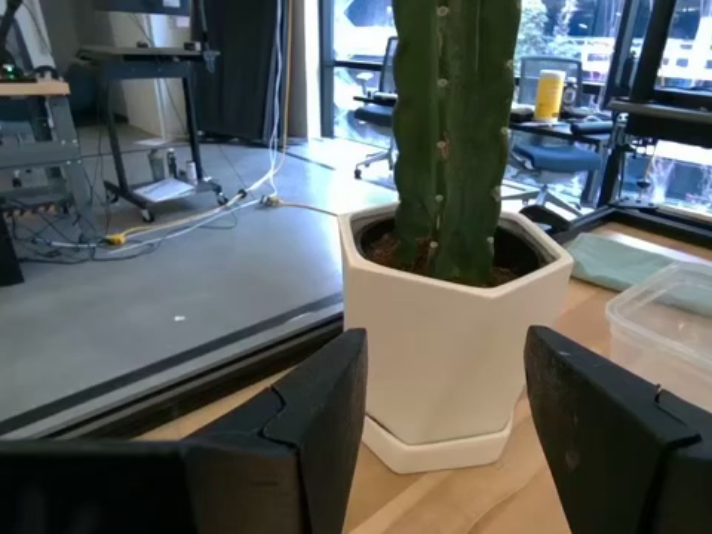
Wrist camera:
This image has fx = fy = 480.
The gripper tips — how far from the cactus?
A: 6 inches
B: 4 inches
A
